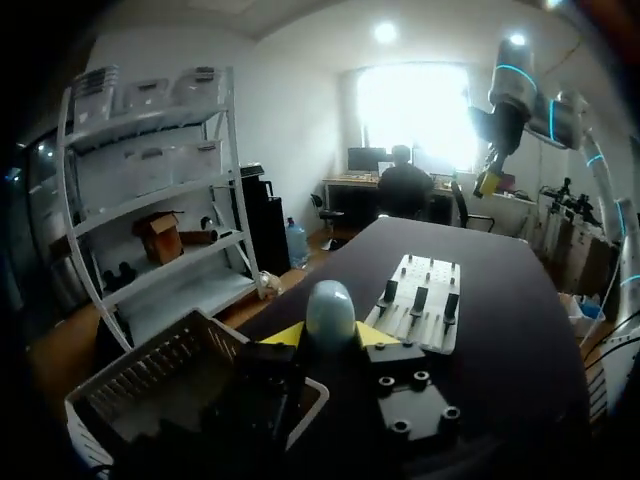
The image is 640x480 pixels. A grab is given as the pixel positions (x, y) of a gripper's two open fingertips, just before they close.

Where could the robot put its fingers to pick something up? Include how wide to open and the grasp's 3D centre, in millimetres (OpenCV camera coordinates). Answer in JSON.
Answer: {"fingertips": [[406, 310], [427, 315]], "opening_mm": 42, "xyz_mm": [155, 121, 337]}

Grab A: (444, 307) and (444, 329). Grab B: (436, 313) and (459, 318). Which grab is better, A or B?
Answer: B

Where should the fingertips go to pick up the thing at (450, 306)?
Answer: [[436, 316], [458, 321]]

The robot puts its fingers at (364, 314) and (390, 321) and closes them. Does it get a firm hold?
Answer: No

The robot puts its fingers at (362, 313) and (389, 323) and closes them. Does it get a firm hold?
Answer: No

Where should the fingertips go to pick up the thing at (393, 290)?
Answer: [[376, 294], [401, 302]]

